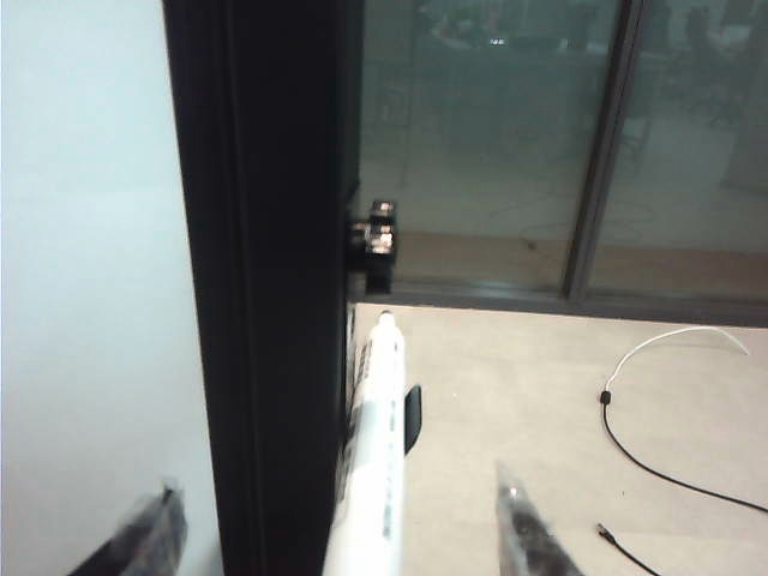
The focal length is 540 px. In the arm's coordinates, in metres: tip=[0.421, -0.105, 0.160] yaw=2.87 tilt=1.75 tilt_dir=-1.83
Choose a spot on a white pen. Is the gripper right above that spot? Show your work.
White pen: pixel (378, 469)
Where the gripper would land: (337, 559)
Gap right in the picture ≈ 0.007 m
Gap up in the picture ≈ 0.025 m
Picture right, in the arm's axes = (cos(yaw), sin(yaw)) = (cos(2.87), sin(2.87)) = (-0.963, 0.268)
Picture up, in the arm's axes = (-sin(yaw), cos(yaw)) = (-0.268, -0.963)
Move = gap right · picture right + gap up · picture up = 0.007 · (-0.963, 0.268) + 0.025 · (-0.268, -0.963) = (-0.013, -0.022) m
New position = tip + move = (0.421, -0.105) + (-0.013, -0.022) = (0.408, -0.127) m
Distance to move = √((-0.013)² + (-0.022)²) = 0.026 m
Lined up (within 0.02 m)? 0.026 ≥ 0.02, so no
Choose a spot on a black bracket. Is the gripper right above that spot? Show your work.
Black bracket: pixel (378, 246)
Where the gripper would land: (337, 559)
Gap right in the picture ≈ 0.002 m
Gap up in the picture ≈ 0.040 m
Picture right, in the arm's axes = (cos(yaw), sin(yaw)) = (cos(2.87), sin(2.87)) = (-0.963, 0.268)
Picture up, in the arm's axes = (-sin(yaw), cos(yaw)) = (-0.268, -0.963)
Move = gap right · picture right + gap up · picture up = 0.002 · (-0.963, 0.268) + 0.040 · (-0.268, -0.963) = (-0.013, -0.038) m
New position = tip + move = (0.421, -0.105) + (-0.013, -0.038) = (0.408, -0.143) m
Distance to move = √((-0.013)² + (-0.038)²) = 0.040 m
Lined up (within 0.02 m)? 0.040 ≥ 0.02, so no
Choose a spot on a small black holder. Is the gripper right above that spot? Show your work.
Small black holder: pixel (411, 418)
Where the gripper would land: (337, 559)
Gap right in the picture ≈ 0.015 m
Gap up in the picture ≈ 0.052 m
Picture right, in the arm's axes = (cos(yaw), sin(yaw)) = (cos(2.87), sin(2.87)) = (-0.963, 0.268)
Picture up, in the arm's axes = (-sin(yaw), cos(yaw)) = (-0.268, -0.963)
Move = gap right · picture right + gap up · picture up = 0.015 · (-0.963, 0.268) + 0.052 · (-0.268, -0.963) = (-0.028, -0.046) m
New position = tip + move = (0.421, -0.105) + (-0.028, -0.046) = (0.393, -0.151) m
Distance to move = √((-0.028)² + (-0.046)²) = 0.054 m
Lined up (within 0.02 m)? 0.054 ≥ 0.02, so no
